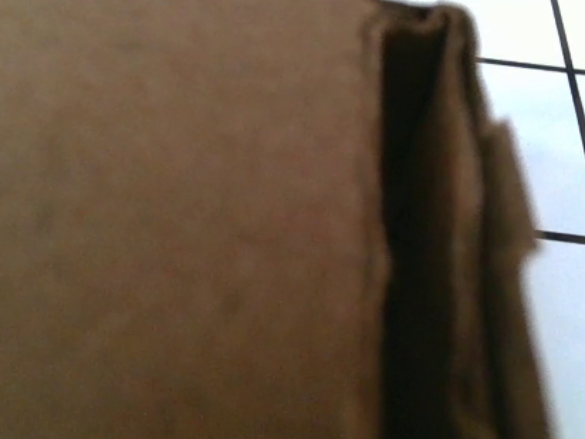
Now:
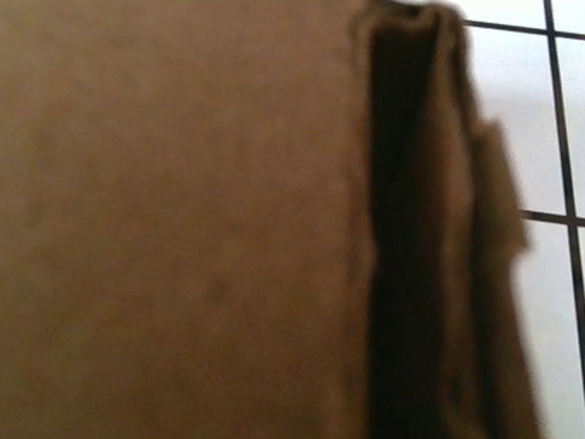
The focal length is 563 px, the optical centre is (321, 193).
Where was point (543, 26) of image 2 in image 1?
[562, 64]
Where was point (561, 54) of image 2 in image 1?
[582, 90]
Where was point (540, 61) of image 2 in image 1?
[562, 97]
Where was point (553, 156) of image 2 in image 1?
[584, 183]
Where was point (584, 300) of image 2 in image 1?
out of view
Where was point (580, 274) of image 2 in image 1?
out of view
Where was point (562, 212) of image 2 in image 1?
out of view
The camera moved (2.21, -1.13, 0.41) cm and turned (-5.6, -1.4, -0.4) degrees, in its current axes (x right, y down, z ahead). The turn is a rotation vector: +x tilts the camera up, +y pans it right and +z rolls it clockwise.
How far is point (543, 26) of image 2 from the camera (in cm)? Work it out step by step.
Match in image 1: (562, 64)
Lens distortion: small
With the camera's turn undone = (562, 64) rotated by (5.6, 1.4, 0.4) degrees = (587, 5)
Disparity in x = 587 - 543 = 44 px
Pixels from centre = 587 - 321 = 266 px
Depth = (focal length × move right - pixels from centre × move ahead) / disparity = (563 × 2.21 - 266 × 0.41) / 44 = (1244.23 - 109.06) / 44 = 1135.17 / 44 = 25.8 cm
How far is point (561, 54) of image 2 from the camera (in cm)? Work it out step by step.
Match in image 1: (582, 90)
Lens distortion: small
With the camera's turn undone = (582, 90) rotated by (5.6, 1.4, 0.4) degrees = (606, 32)
Disparity in x = 606 - 561 = 45 px
Pixels from centre = 606 - 321 = 285 px
Depth = (focal length × move right - pixels from centre × move ahead) / disparity = (563 × 2.21 - 285 × 0.41) / 45 = (1244.23 - 116.85) / 45 = 1127.38 / 45 = 25.1 cm
